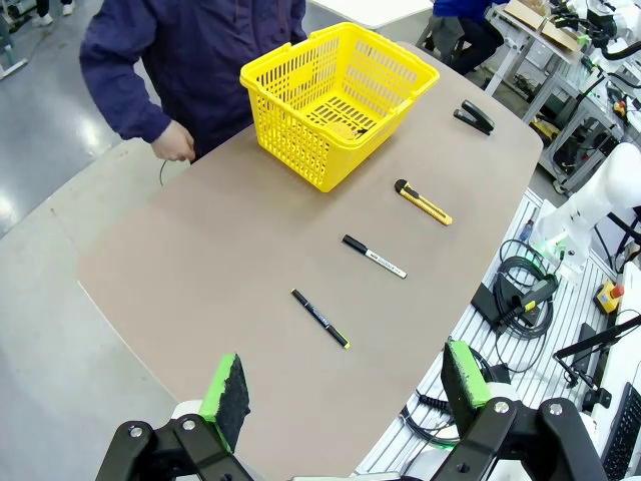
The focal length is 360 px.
closer one (the spot at column 244, row 146, the spot at column 87, row 362)	The spot at column 244, row 146
closer one (the spot at column 166, row 362, the spot at column 323, row 166)	The spot at column 166, row 362
closer one (the spot at column 174, row 253, the spot at column 481, row 410)	The spot at column 481, row 410
the spot at column 444, row 81 camera depth	100.6cm
